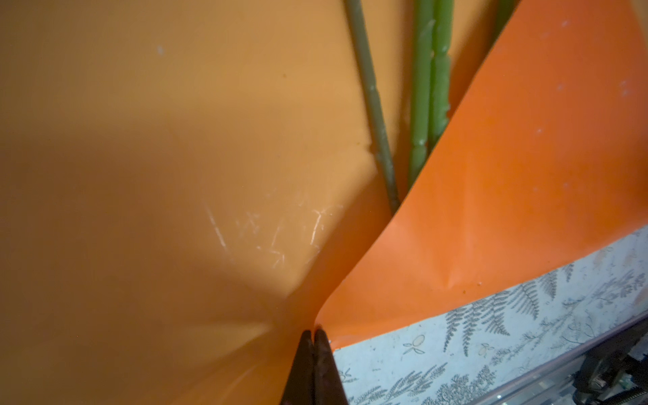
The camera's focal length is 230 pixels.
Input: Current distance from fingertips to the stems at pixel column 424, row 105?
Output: 9.5 cm
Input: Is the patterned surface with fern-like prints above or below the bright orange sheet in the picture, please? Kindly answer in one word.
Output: Below
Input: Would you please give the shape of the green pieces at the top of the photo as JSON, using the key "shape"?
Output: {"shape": "long, thin and rod-like"}
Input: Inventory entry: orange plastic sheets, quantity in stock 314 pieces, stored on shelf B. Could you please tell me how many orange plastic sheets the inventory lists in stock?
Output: The inventory lists 314 pieces in stock.
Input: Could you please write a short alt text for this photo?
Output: Green stalks beside a curved orange sheet
